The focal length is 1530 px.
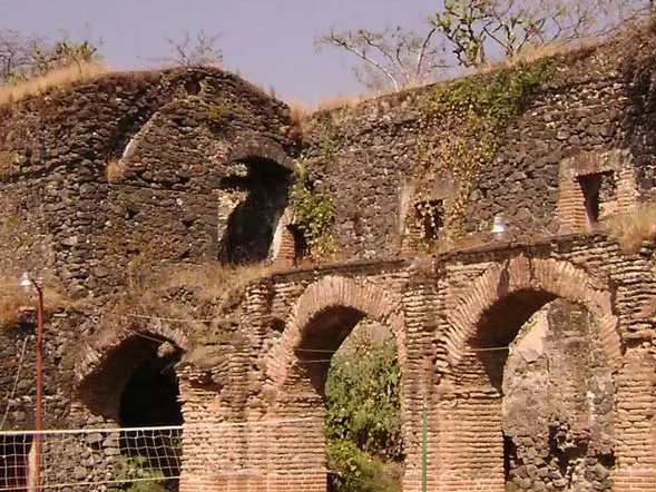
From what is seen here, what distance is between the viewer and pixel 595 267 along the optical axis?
17664 mm

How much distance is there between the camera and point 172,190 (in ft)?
90.9

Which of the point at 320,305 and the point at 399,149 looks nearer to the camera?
the point at 320,305

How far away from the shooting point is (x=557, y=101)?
2423 cm

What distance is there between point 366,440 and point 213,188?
229 inches

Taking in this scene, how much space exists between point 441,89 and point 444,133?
78 centimetres

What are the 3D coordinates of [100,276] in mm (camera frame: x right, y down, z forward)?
(-3864, 515, 26687)

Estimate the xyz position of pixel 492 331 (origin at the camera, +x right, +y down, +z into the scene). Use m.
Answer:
(2.07, 1.07, 19.19)

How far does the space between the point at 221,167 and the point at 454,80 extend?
4.85 metres

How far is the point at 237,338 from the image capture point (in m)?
22.0

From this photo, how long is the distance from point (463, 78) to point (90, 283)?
7259 mm

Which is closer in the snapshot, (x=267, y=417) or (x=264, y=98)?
(x=267, y=417)

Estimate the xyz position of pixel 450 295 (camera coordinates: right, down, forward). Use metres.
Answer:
(1.55, 0.63, 19.30)

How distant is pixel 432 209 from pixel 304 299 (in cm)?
534

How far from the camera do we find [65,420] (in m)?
24.7

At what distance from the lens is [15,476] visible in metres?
24.4

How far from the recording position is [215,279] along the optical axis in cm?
2321

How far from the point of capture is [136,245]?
2714 cm

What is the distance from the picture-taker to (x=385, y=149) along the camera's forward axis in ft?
89.2

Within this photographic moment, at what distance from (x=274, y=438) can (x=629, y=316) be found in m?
6.24

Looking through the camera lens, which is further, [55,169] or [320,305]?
[55,169]
